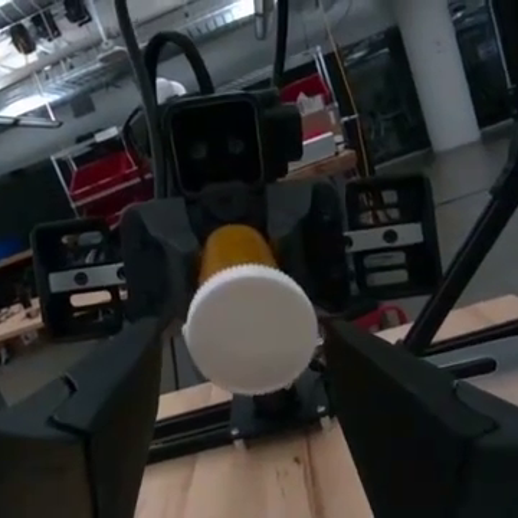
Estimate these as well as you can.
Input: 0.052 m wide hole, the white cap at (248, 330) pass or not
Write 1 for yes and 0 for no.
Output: 1
